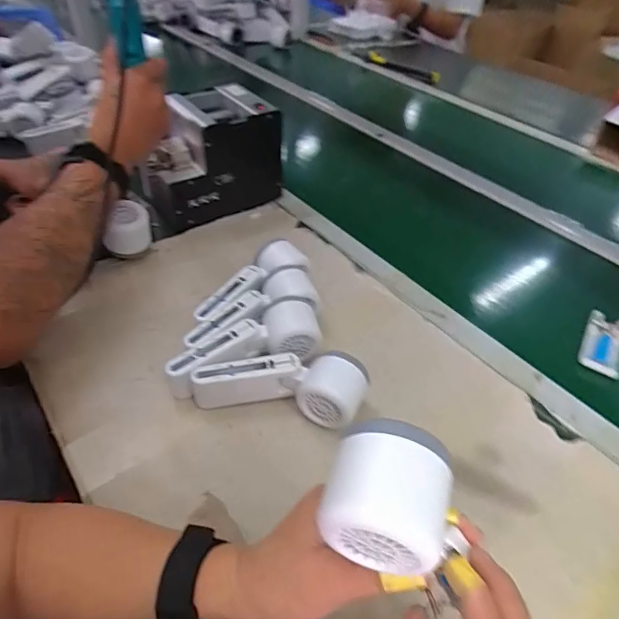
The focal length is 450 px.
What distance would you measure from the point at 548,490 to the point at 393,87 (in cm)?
138.2

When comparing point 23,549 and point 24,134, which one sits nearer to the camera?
point 23,549

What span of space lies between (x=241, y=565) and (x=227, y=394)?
7.71 inches

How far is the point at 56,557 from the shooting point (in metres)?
0.284

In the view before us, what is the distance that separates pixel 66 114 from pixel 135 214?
1.103ft

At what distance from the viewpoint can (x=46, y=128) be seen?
723 millimetres

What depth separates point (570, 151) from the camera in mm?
963

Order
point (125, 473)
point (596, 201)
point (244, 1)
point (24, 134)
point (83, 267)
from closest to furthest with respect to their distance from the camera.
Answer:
point (125, 473)
point (83, 267)
point (24, 134)
point (596, 201)
point (244, 1)

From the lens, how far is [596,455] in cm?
42.7

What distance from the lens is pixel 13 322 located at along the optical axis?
15.07 inches

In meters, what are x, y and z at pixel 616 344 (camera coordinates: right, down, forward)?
(0.363, 0.042, 0.531)

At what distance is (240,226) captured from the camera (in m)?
0.655

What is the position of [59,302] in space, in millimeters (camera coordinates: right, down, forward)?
(-233, -6, 422)

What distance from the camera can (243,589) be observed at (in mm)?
259

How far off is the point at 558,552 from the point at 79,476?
0.401 meters

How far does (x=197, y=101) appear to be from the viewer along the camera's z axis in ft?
2.119

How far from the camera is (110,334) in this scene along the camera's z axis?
1.629 ft

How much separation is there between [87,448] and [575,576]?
416 millimetres

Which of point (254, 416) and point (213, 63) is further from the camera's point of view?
point (213, 63)

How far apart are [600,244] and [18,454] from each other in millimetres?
872

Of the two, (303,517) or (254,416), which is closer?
(303,517)

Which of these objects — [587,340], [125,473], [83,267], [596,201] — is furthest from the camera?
[596,201]

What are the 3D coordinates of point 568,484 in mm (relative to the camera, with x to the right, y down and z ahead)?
(234, 158, 406)
